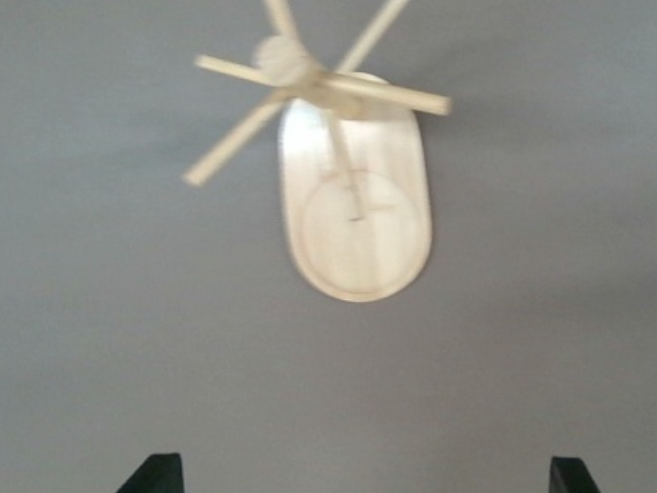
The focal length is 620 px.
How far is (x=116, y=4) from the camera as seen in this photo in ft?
2.013

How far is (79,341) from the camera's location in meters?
0.666

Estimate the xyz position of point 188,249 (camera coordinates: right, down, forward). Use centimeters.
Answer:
(-13.6, 0.4, 63.9)

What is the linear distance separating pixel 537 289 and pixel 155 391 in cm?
40.5

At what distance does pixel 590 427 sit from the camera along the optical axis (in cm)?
61.4

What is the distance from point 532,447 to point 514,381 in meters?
0.075

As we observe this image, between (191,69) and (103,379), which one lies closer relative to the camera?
(191,69)

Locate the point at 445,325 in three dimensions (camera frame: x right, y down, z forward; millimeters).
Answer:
(119, 80, 618)

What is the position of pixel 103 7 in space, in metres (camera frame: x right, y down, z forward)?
(-0.208, -0.224, 0.615)

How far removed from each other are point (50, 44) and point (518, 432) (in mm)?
598

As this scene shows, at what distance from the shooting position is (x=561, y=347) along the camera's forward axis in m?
0.606

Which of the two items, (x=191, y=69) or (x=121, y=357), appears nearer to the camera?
(x=191, y=69)

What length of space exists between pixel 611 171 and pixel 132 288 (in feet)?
1.603

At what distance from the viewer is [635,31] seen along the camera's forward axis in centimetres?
55.8

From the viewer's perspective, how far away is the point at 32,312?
667 mm

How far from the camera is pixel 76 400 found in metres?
0.676

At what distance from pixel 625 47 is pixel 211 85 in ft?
1.297

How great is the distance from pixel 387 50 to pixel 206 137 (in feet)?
0.633

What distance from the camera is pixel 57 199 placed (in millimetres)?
647

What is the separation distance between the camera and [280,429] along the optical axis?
65.5cm

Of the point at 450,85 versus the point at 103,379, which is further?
the point at 103,379
